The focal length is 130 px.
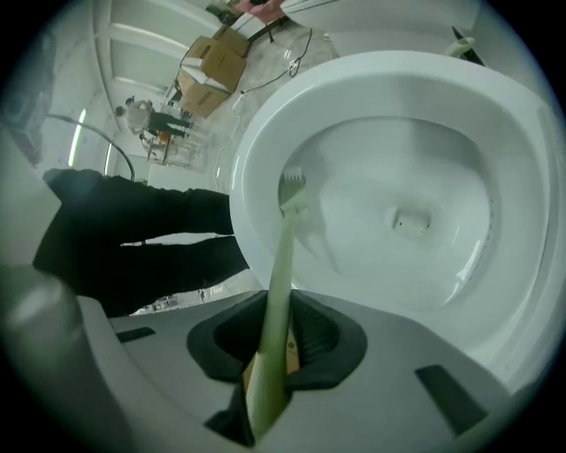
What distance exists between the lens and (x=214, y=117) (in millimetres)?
1311

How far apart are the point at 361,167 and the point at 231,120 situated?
4.583 feet

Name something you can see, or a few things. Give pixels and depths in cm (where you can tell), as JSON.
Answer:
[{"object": "toilet bowl", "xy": [416, 71]}, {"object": "toilet brush", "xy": [286, 248], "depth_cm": 13.2}]

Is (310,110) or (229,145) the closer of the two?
(310,110)

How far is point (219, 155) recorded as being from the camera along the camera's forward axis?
1.119 meters

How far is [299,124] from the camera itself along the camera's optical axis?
170mm

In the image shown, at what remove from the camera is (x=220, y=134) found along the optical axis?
1.152 metres

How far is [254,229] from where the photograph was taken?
0.177 m

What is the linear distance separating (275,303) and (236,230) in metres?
0.124

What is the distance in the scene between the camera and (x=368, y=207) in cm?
26.0

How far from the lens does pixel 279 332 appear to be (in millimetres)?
84

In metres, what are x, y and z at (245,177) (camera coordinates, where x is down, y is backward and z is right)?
(-0.069, -0.186, -0.055)

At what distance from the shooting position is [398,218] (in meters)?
0.259

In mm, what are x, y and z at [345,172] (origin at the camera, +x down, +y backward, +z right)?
(-109, -253, 130)

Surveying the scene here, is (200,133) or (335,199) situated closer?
(335,199)

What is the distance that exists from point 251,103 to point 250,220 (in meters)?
1.274

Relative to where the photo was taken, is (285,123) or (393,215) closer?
(285,123)

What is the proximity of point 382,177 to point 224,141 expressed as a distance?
4.470 ft
